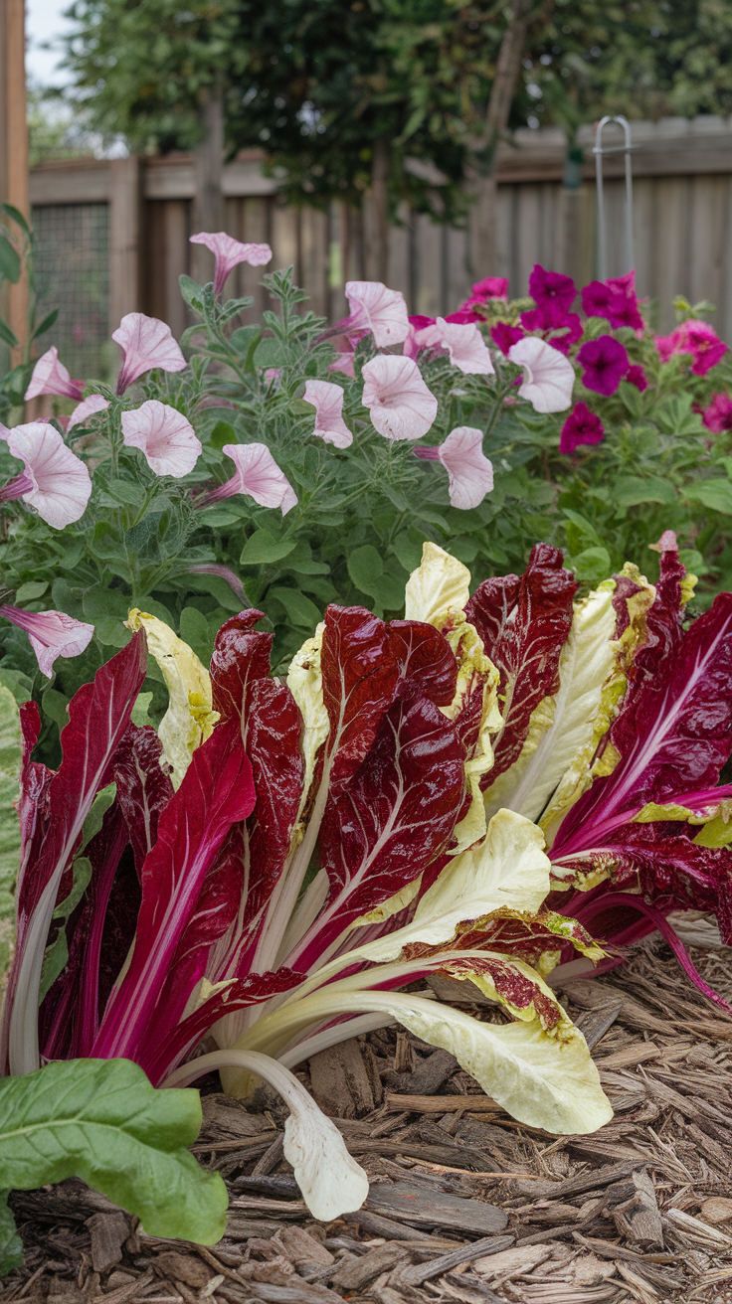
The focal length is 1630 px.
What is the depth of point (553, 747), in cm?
106.9
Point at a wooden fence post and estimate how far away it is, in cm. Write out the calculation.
Location: (124, 238)
Endpoints: (115, 329), (126, 158)
Size in pixels = sqrt((126 - 115)^2 + (329 - 158)^2) = 171 px
Real size: about 38.8 cm
Depth = focal length * real size / size in pixels = 1630 * 38.8 / 171 = 369.8 cm
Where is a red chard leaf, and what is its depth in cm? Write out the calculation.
Location: (523, 643)
Endpoints: (487, 786), (539, 544)
Size in pixels = sqrt((539 - 487)^2 + (786 - 544)^2) = 248 px
Real size: about 15.9 cm
Depth = focal length * real size / size in pixels = 1630 * 15.9 / 248 = 104.5 cm
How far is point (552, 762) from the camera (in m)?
1.069
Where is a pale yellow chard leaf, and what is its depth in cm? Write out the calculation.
Location: (475, 668)
Endpoints: (436, 546), (480, 837)
Size in pixels = sqrt((480 - 436)^2 + (837 - 546)^2) = 294 px
Real size: about 18.1 cm
Depth = focal length * real size / size in pixels = 1630 * 18.1 / 294 = 100.4 cm
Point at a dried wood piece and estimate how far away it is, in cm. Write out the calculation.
Location: (435, 1208)
Endpoints: (368, 1195), (506, 1222)
Size in pixels = sqrt((506 - 368)^2 + (1222 - 1195)^2) = 141 px
Real size: about 7.5 cm
Depth = focal length * real size / size in pixels = 1630 * 7.5 / 141 = 86.7 cm
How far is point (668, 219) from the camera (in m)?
3.533
